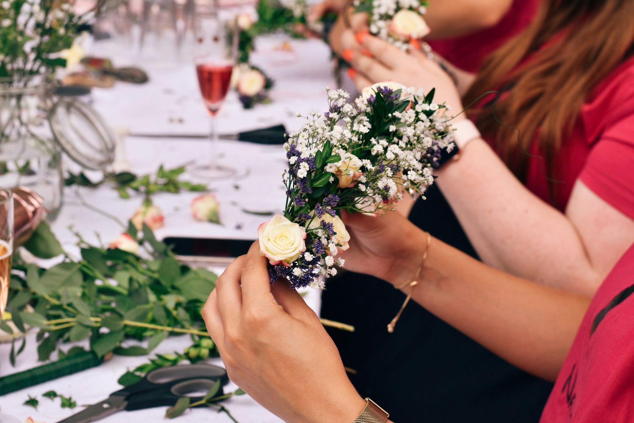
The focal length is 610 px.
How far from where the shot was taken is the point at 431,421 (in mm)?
1136

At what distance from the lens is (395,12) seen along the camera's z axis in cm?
148

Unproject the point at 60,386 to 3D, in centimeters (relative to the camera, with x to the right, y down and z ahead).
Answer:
(-35, 24, 83)

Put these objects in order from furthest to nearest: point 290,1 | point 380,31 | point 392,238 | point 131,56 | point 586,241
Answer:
point 290,1 > point 131,56 > point 380,31 > point 586,241 > point 392,238

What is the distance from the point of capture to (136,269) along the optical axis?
103cm

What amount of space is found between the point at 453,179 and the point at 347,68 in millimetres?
770

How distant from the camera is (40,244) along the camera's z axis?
40.2 inches

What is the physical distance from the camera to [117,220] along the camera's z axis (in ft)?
3.84

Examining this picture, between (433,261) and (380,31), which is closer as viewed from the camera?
(433,261)

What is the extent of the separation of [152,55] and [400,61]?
4.48ft

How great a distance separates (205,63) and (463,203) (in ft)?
2.40

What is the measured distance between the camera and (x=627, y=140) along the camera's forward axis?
3.63ft

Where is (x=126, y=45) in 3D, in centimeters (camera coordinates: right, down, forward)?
(-75, -65, 241)

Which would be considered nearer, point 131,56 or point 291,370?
point 291,370

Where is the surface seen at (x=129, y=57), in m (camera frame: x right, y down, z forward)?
(-0.72, -0.60, 2.36)

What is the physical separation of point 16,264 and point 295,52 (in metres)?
1.87

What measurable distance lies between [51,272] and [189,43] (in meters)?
1.61

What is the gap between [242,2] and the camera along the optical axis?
3.04m

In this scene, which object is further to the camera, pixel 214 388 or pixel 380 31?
pixel 380 31

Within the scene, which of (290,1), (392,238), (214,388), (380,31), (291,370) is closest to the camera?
(291,370)

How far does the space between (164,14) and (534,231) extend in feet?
5.55

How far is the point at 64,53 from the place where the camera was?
187 cm

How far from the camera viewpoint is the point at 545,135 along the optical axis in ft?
4.31
